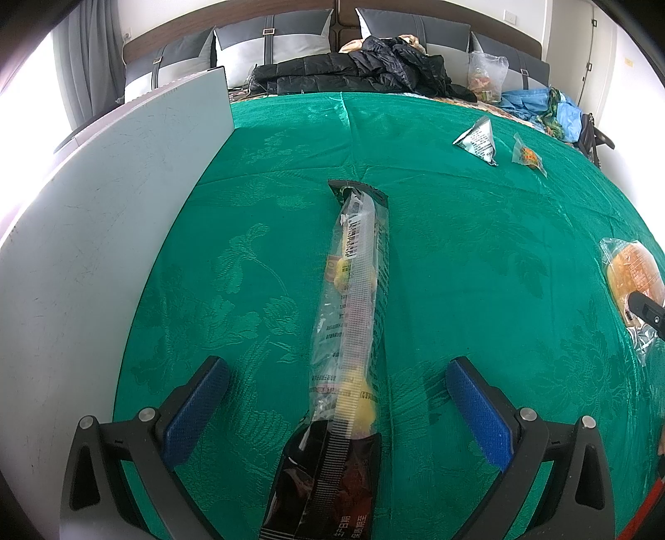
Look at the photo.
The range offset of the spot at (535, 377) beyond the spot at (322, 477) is 42 millimeters.
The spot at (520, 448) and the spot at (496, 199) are 217 millimeters apart.
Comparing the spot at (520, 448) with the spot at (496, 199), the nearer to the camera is the spot at (520, 448).
